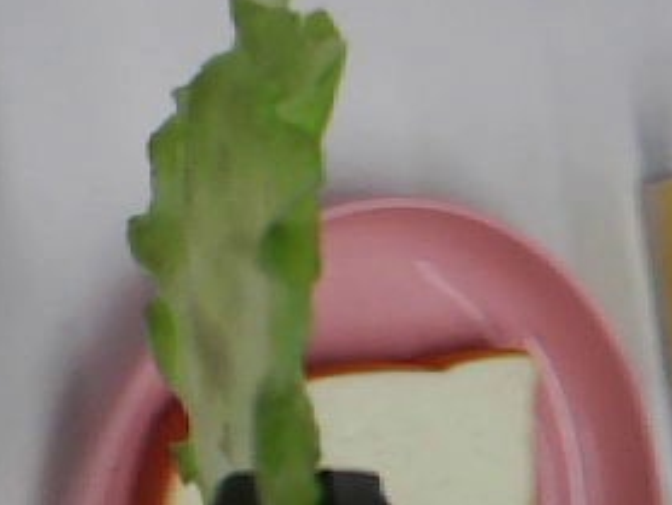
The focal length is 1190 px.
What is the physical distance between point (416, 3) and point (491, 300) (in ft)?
0.329

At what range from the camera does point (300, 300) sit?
11.0 cm

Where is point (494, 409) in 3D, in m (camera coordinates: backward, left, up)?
(-0.370, -0.049, -0.048)

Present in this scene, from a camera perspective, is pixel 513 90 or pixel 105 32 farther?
pixel 513 90

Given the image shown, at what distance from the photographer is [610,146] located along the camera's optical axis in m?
0.444

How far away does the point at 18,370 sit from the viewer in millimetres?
305

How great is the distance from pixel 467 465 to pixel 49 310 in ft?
0.444

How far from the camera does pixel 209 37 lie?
34.4 centimetres

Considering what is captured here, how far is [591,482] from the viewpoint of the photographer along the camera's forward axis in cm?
40.1

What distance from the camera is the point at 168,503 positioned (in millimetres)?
304

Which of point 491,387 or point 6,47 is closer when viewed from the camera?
point 6,47

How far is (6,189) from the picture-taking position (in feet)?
1.004

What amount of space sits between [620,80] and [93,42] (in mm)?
213

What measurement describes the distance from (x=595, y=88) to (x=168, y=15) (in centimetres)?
17.7

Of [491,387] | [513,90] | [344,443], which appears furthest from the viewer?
[513,90]

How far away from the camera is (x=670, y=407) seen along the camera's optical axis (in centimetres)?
45.4

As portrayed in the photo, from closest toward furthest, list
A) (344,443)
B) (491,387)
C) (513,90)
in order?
1. (344,443)
2. (491,387)
3. (513,90)

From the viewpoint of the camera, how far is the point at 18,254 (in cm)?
30.7

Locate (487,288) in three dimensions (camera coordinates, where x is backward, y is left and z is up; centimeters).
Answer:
(-38.1, -4.8, -1.2)

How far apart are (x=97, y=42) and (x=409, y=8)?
11.3 centimetres

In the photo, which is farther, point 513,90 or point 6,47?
point 513,90

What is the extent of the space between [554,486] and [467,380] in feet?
0.202

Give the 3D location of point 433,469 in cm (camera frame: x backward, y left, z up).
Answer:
(-35.5, -2.9, -6.4)
